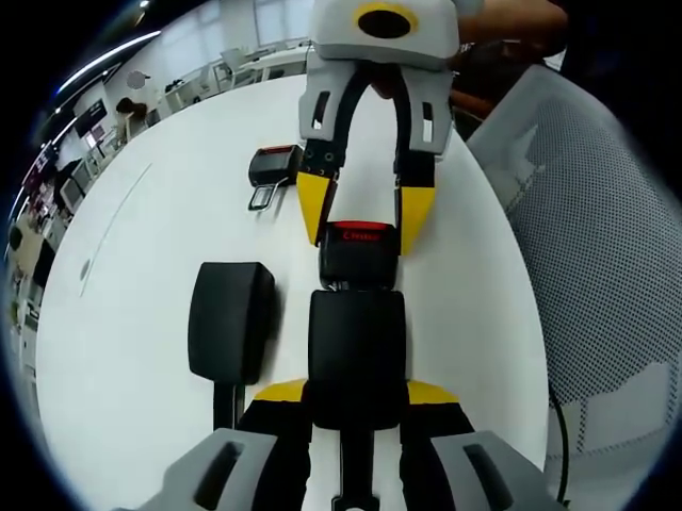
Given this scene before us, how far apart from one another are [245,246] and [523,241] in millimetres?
268

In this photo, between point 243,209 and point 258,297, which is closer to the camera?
point 258,297

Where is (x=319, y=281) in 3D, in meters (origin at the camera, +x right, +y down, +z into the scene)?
(-0.022, 0.006, 0.158)

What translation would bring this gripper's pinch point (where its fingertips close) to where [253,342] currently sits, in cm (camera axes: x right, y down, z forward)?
(-6.1, -1.7, 0.5)

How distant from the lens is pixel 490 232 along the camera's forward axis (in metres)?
0.183

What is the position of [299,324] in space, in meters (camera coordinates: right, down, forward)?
(-0.033, 0.034, 0.144)

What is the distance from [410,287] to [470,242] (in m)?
0.075

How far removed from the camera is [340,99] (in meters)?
0.115

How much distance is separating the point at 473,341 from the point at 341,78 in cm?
20.2

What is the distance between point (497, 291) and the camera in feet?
0.514

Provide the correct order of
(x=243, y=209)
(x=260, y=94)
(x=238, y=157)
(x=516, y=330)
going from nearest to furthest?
(x=516, y=330), (x=243, y=209), (x=238, y=157), (x=260, y=94)

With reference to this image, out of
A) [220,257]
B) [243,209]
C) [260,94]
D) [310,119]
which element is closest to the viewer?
[310,119]

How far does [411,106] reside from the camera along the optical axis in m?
0.109

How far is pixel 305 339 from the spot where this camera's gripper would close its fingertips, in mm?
43

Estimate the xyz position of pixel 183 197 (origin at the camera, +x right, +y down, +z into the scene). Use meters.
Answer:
(-0.196, -0.089, 0.203)

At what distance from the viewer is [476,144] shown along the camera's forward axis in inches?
9.77

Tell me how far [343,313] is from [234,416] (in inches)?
3.89

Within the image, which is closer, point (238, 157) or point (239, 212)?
point (239, 212)

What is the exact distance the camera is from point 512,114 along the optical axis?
182mm

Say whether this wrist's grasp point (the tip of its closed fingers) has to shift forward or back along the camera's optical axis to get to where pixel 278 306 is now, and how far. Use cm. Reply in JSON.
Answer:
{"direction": "forward", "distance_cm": 3.4}

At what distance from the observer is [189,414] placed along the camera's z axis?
10.9cm

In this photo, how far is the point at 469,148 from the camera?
0.262 m

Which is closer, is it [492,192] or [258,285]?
[258,285]

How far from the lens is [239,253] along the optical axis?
0.168 m

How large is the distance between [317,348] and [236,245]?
0.120 m

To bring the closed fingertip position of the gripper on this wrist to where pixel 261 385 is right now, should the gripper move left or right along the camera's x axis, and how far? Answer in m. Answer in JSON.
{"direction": "left", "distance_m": 0.060}

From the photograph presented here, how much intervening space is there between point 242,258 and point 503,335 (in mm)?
214
